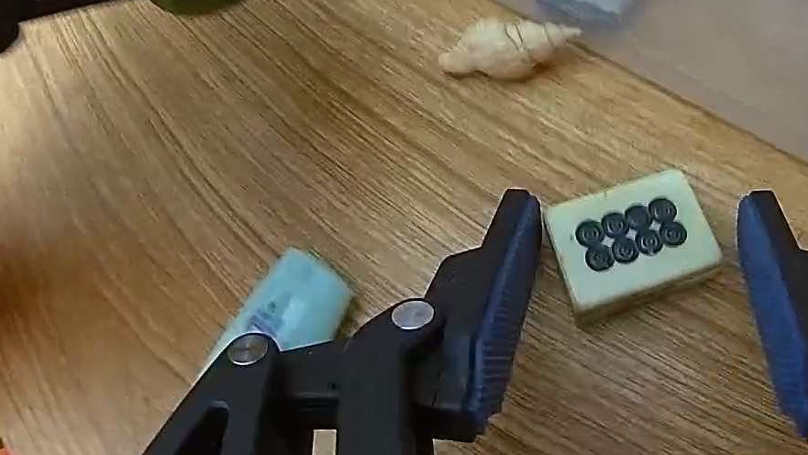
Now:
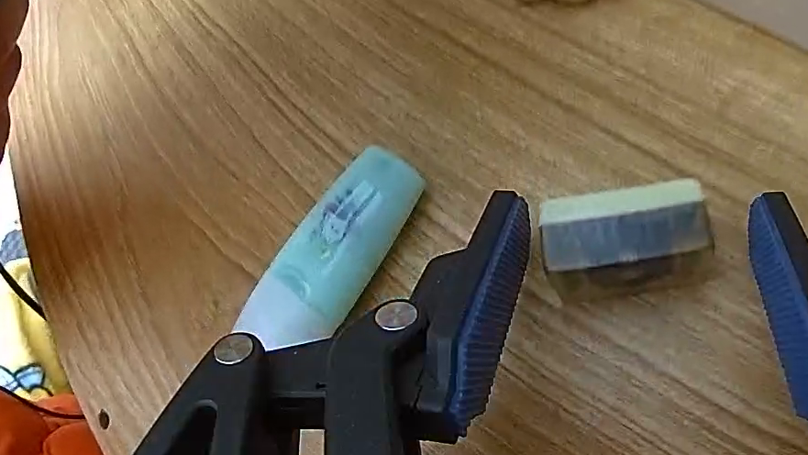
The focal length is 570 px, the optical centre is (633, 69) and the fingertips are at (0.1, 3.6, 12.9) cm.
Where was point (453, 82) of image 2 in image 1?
[378, 169]
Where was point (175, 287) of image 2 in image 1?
[104, 376]
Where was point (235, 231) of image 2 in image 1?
[157, 323]
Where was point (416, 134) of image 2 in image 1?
[341, 229]
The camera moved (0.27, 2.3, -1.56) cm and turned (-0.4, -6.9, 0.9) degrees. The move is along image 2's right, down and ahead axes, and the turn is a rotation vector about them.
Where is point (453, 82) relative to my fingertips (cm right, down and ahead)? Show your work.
In image 1: (378, 169)
Lens distortion: too large to triangulate
Depth by eye: about 16.3 cm
Right of the camera: about -5.3 cm
Down from the camera: about 0.4 cm
From the fingertips = (right, down, depth) - fingertips = (-5.3, 0.4, 16.3) - (0.1, 3.6, 12.9) = (-5.4, -3.2, 3.4) cm
Would the fingertips close on that exact spot? no
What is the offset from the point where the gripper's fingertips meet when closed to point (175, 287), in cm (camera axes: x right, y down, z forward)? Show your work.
In image 1: (104, 376)
Lens distortion: too large to triangulate
Depth by eye: about 12.0 cm
Right of the camera: about -13.8 cm
Down from the camera: about 6.5 cm
From the fingertips = (right, down, depth) - fingertips = (-13.8, 6.5, 12.0) - (0.1, 3.6, 12.9) = (-13.9, 2.9, -0.9) cm
Would the fingertips close on that exact spot? no
